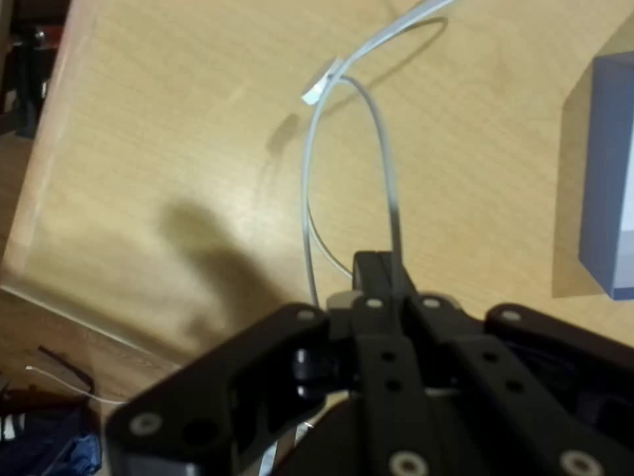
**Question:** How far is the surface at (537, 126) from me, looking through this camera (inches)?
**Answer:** 13.8in

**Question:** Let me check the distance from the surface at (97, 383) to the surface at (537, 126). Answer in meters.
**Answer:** 1.551m

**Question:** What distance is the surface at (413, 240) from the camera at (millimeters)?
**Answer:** 393mm

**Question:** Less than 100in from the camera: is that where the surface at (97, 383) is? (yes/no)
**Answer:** yes

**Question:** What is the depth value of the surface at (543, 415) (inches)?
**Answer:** 3.2in

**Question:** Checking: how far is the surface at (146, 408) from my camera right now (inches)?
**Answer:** 3.4in

